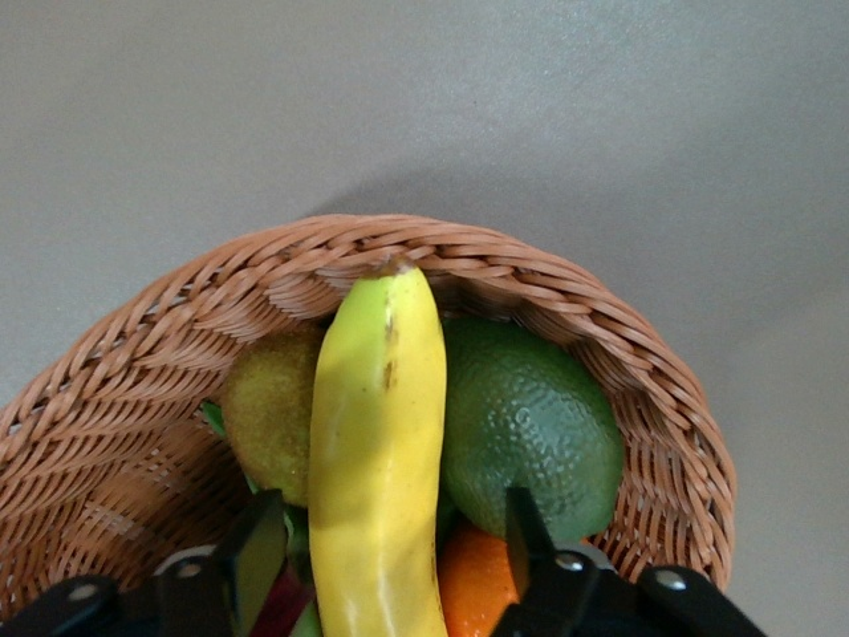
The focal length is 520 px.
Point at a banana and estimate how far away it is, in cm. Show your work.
Location: (378, 392)
Opposite edges: (311, 448), (441, 448)
Span in pixels = 441 - 311 = 130 px
True span: about 3.8 cm
Depth = focal length * true span / span in pixels = 520 * 3.8 / 130 = 15.2 cm
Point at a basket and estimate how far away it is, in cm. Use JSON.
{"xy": [120, 478], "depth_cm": 22.3}
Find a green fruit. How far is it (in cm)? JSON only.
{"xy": [528, 417], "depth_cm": 15.7}
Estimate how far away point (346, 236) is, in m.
0.149
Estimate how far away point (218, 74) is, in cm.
20.1
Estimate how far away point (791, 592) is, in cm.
25.9
